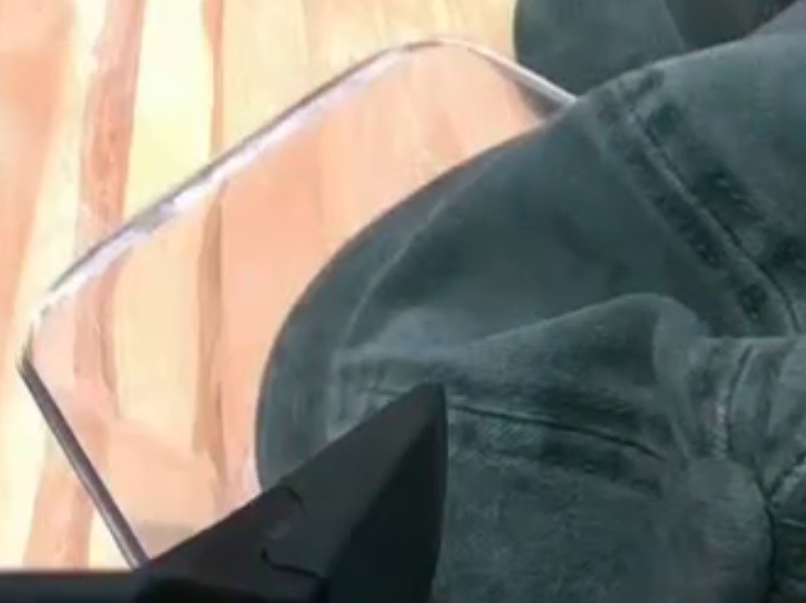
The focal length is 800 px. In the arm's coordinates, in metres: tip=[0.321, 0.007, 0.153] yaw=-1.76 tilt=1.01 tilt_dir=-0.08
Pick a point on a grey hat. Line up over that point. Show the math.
Grey hat: at (689, 285)
Going straight down, the gripper lands at: (586, 414)
Error right in the picture: about 0.017 m
Error up in the picture: about 0.019 m
Picture right, in the arm's axes = (cos(yaw), sin(yaw)) = (cos(-1.76), sin(-1.76)) = (-0.188, -0.982)
Picture up, in the arm's axes = (-sin(yaw), cos(yaw)) = (0.982, -0.188)
Move = error right * picture right + error up * picture up = 0.017 * (-0.188, -0.982) + 0.019 * (0.982, -0.188) = (0.015, -0.020) m
Target = tip + move = (0.321, 0.007) + (0.015, -0.020) = (0.336, -0.013) m
Distance to move = sqrt(0.015^2 + (-0.020)^2) = 0.025 m
Lined up before the move (within 0.02 m)? 0.025 >= 0.02, so no
